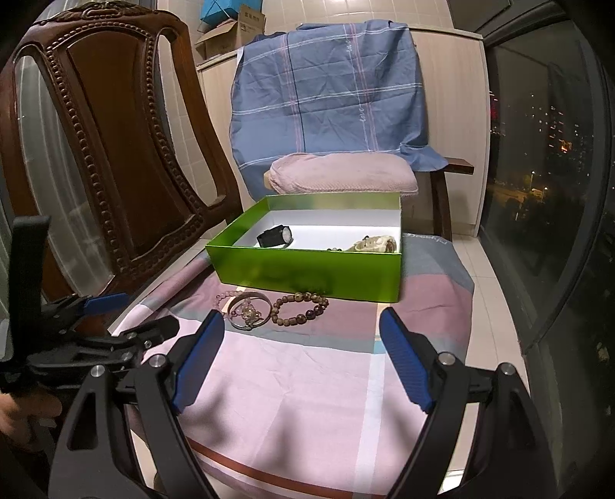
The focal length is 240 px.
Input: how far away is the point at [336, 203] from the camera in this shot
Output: It's 44.6 cm away.
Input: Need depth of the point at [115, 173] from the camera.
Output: That's 24.8 cm.
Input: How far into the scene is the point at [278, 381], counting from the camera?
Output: It's about 21.1 cm away.
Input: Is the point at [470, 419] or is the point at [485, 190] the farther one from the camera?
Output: The point at [485, 190].
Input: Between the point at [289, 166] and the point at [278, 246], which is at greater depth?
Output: The point at [289, 166] is the farther one.
